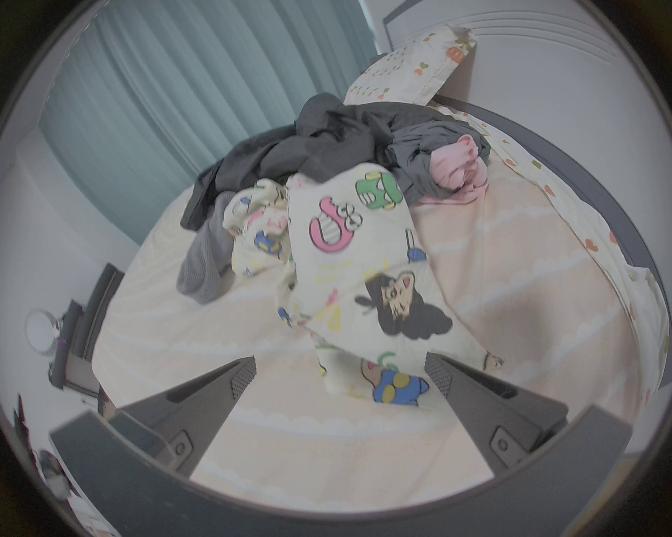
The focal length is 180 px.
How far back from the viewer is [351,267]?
0.13 meters

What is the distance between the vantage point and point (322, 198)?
155 mm

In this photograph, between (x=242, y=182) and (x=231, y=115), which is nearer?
(x=242, y=182)

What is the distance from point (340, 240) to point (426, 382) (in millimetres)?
129

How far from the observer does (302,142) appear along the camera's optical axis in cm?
18.4

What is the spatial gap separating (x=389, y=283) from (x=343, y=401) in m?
0.11

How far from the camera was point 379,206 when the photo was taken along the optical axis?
152 millimetres

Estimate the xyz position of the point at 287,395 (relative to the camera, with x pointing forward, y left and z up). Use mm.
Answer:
(146, 45, -119)

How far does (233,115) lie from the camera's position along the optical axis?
979mm

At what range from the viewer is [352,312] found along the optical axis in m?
0.12

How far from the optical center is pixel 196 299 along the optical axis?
0.811ft

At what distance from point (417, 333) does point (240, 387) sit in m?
0.11

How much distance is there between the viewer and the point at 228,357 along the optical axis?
18.9 cm

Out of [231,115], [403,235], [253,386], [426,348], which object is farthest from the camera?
[231,115]

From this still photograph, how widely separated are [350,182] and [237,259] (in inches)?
7.63

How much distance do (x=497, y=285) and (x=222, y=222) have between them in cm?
36.1

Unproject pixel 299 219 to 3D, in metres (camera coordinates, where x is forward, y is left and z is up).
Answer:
(0.161, 0.033, 0.045)

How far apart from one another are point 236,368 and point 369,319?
0.267 ft

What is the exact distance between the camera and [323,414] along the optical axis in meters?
0.13

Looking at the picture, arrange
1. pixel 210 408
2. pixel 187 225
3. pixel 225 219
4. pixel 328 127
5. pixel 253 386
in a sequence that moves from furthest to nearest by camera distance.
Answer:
pixel 187 225, pixel 225 219, pixel 328 127, pixel 253 386, pixel 210 408

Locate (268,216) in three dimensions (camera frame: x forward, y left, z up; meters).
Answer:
(0.196, 0.077, 0.060)

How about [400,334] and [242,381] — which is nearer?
[242,381]
